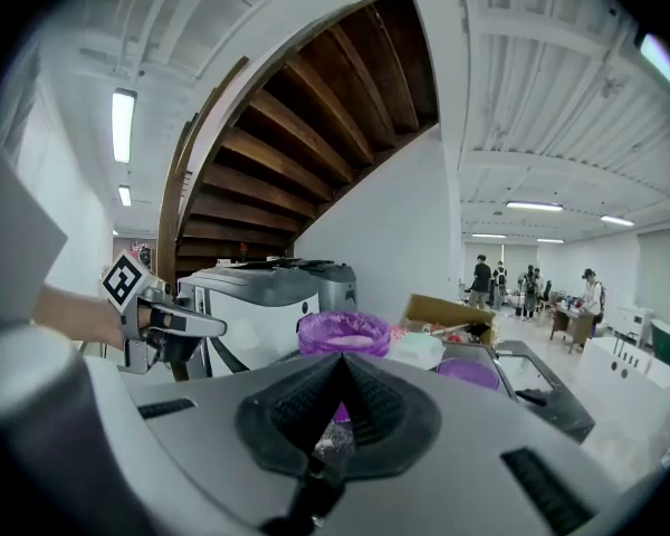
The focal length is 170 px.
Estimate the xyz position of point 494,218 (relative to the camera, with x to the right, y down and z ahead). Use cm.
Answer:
(421.4, -134.2, 333.8)

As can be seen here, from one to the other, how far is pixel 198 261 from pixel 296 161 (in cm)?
141.9

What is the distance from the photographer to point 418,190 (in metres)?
1.366

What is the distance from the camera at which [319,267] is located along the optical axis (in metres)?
1.292

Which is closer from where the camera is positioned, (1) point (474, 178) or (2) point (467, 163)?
(2) point (467, 163)

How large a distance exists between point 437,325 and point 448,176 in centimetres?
130.0

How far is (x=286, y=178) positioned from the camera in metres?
1.242

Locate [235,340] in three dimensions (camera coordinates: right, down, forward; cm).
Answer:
(-36.5, 26.0, 53.7)

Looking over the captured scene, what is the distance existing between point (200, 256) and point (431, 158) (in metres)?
2.418

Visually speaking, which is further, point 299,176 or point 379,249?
point 379,249

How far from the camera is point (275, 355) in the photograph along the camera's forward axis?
1.852 feet

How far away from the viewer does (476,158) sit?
148.3cm

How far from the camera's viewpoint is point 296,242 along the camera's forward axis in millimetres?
2065

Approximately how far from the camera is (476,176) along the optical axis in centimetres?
203.1

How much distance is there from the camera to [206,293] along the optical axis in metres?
0.570

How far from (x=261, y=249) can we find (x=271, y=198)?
34.64 inches

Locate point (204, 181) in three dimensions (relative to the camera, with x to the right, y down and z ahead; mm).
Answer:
(-851, -562, 878)

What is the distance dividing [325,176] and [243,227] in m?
0.961

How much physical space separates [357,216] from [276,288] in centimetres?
128.8

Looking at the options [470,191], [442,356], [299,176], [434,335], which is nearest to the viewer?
[442,356]

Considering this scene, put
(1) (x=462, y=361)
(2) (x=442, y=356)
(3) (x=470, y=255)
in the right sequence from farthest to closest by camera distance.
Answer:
(3) (x=470, y=255) > (2) (x=442, y=356) > (1) (x=462, y=361)

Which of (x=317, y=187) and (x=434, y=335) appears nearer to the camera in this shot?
(x=434, y=335)

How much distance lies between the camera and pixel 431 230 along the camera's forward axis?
1353 mm
